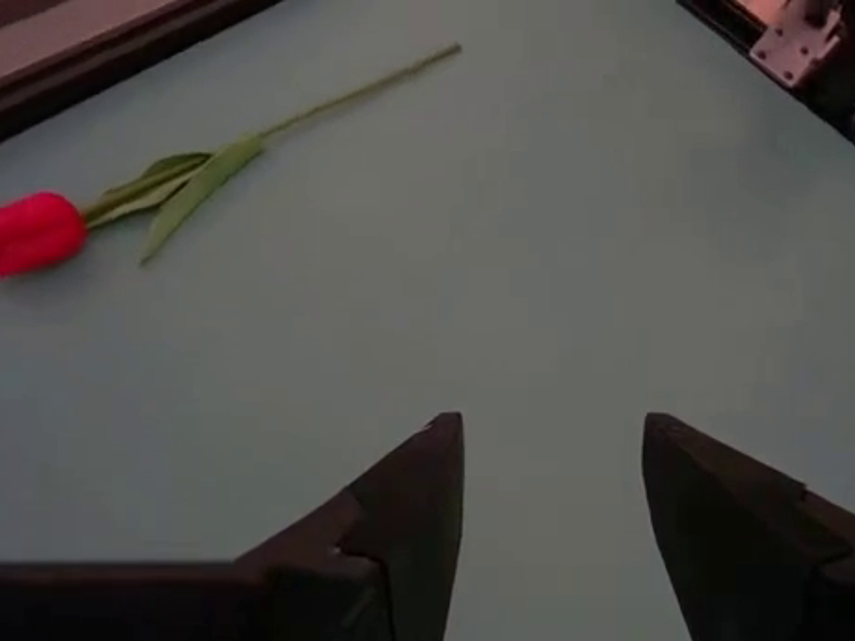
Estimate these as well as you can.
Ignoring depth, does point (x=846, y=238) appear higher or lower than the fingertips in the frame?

Higher.

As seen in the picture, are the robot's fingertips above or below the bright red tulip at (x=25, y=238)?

Below.

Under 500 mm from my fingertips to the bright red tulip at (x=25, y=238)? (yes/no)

Yes.

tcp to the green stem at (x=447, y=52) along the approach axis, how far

15.5 in.

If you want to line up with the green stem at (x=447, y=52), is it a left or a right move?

Left.

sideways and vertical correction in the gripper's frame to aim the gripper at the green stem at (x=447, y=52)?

Left by 2.1 in; up by 4.1 in.

